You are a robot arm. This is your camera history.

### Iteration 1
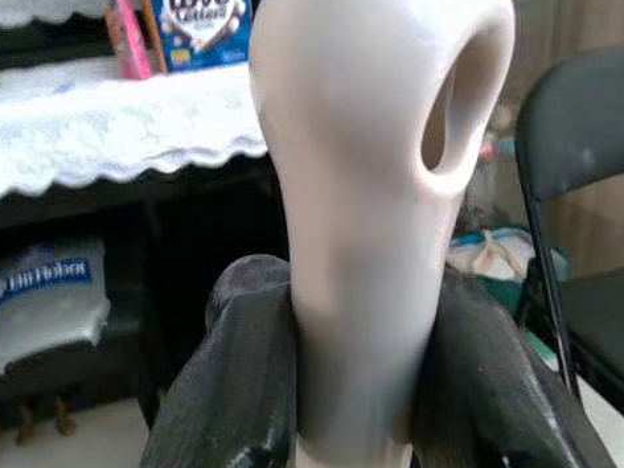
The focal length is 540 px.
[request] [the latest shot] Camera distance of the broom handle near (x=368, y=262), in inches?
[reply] 2.6

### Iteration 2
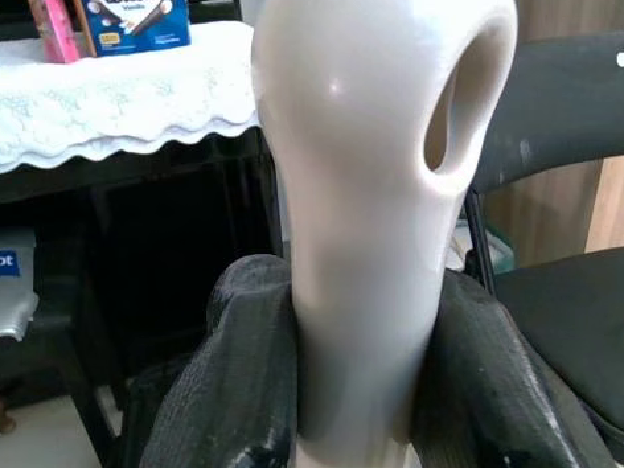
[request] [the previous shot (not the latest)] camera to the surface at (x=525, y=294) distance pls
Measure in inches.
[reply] 30.9

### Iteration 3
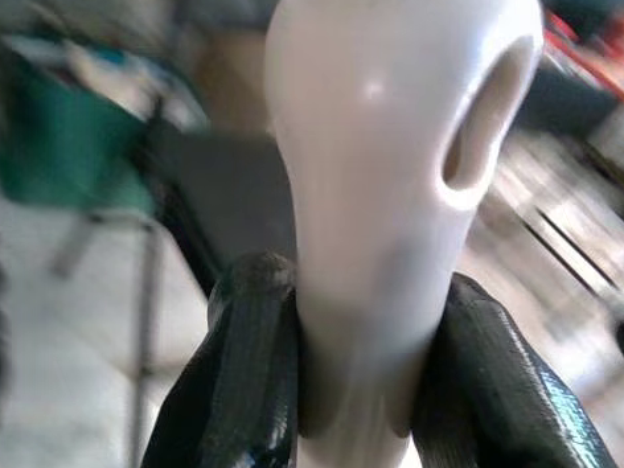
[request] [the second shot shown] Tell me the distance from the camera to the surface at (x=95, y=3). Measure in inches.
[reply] 27.4
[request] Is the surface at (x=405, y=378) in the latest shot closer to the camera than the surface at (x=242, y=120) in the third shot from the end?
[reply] Yep.
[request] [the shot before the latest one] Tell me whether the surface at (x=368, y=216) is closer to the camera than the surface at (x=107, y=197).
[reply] Yep.
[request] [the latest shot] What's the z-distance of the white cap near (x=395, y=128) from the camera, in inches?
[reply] 2.3
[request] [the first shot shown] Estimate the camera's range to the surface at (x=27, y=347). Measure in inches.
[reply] 27.6
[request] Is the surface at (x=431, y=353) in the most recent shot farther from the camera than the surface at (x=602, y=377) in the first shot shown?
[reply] Nope.
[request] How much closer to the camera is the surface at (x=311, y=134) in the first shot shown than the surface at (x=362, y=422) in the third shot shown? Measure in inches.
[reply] 0.8
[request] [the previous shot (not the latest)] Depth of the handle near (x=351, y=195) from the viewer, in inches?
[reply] 2.4
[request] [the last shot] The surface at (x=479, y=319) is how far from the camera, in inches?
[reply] 2.8
